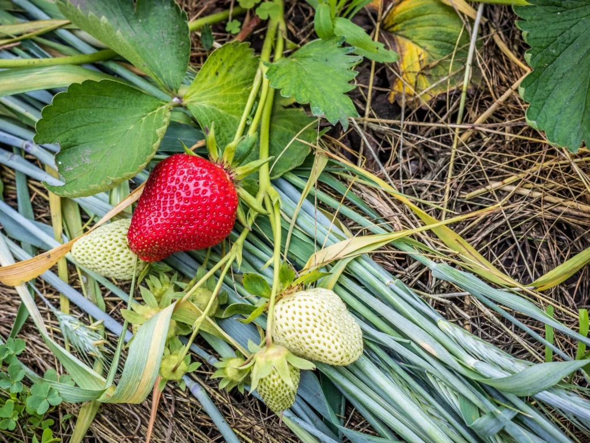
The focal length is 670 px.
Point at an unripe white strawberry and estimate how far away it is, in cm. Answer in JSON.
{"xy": [317, 326], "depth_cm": 22.1}
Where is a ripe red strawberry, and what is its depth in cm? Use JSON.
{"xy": [182, 207], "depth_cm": 22.8}
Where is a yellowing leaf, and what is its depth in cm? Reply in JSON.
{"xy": [374, 241], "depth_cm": 24.6}
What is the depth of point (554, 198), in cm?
26.9
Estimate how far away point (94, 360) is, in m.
0.272
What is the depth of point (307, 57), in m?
0.257
